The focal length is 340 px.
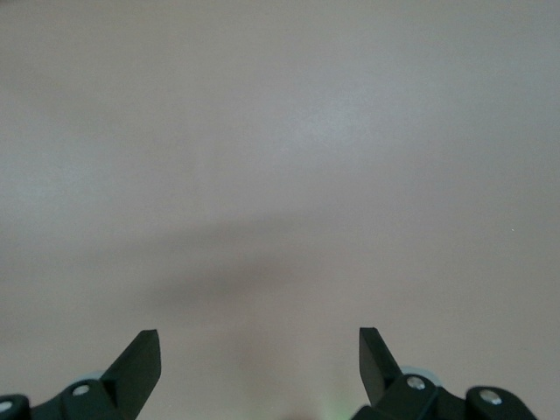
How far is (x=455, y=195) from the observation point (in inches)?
24.87

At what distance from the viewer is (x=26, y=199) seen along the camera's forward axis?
0.662m

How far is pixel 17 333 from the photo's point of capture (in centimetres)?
70.9

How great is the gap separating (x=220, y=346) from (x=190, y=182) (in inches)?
13.37

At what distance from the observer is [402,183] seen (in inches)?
24.91

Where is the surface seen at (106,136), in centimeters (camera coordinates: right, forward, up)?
(-33.4, 63.8, 14.1)

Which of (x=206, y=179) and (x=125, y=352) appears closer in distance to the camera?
(x=125, y=352)

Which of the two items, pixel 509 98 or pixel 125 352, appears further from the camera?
pixel 509 98

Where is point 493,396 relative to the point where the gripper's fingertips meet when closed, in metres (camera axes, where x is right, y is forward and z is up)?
(0.071, -0.069, 0.007)

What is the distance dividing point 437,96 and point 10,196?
0.840 metres

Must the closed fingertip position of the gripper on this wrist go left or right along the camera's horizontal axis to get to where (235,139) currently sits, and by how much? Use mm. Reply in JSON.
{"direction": "left", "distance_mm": 76}

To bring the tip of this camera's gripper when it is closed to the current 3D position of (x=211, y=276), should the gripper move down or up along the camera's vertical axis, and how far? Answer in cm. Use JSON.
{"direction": "down", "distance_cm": 7.1}

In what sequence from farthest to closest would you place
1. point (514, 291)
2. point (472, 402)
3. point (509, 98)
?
point (514, 291)
point (509, 98)
point (472, 402)

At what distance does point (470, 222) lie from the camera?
2.095 feet

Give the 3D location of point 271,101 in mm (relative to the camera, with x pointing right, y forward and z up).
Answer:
(-19, 619, 200)

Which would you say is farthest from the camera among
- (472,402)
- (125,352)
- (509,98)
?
(509,98)

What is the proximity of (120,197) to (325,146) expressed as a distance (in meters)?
0.407

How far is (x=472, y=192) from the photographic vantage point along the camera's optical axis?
0.630 m

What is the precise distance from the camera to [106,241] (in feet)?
2.197

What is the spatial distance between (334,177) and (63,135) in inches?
20.59

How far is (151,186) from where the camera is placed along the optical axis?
25.59 inches

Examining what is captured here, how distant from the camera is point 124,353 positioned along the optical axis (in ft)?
0.430

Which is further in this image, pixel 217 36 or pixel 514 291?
pixel 514 291

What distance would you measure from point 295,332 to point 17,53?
74.8 centimetres

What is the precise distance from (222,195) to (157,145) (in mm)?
153

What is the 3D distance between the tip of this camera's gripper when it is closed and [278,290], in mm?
520

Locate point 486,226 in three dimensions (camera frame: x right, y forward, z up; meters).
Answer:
(0.389, 0.638, -0.028)
